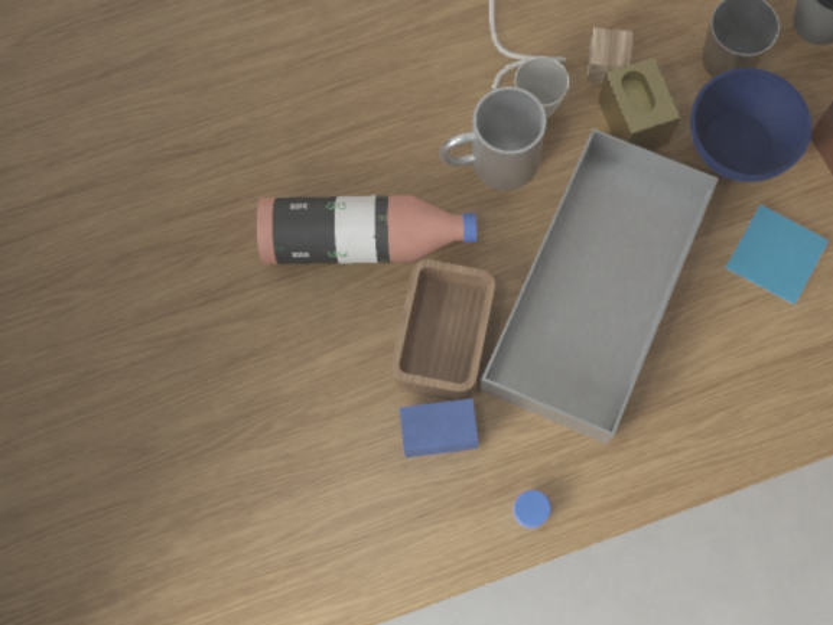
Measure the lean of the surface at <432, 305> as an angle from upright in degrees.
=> 90
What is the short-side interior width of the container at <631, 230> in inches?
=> 5.2
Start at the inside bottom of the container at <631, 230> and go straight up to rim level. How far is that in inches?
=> 1.9
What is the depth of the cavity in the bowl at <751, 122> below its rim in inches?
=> 2.0
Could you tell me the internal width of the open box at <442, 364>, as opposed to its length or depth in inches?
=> 2.7
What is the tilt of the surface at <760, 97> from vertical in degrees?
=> 26
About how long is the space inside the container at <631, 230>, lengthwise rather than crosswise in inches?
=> 11.2
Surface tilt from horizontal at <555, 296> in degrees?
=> 0
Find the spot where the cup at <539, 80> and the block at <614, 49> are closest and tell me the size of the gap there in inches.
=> 1.4
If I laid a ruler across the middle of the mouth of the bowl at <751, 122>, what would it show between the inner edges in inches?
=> 4.5
